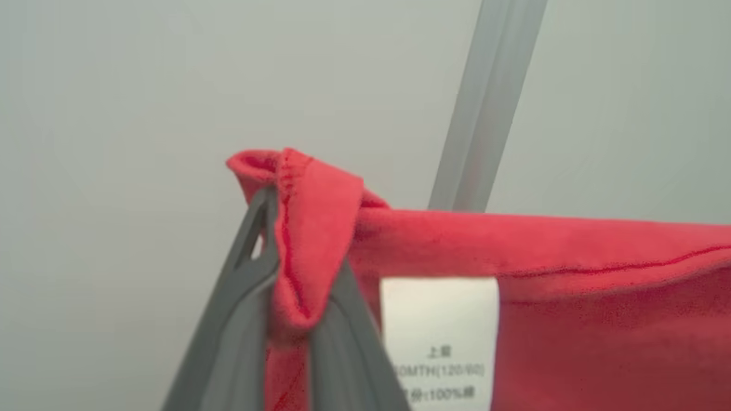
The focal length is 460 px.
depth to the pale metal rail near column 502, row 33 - 0.399 m.
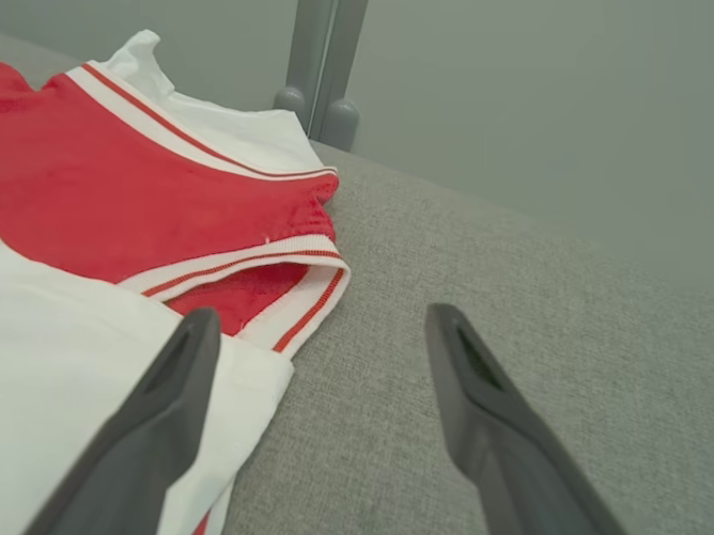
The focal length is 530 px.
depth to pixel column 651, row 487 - 0.201 m.
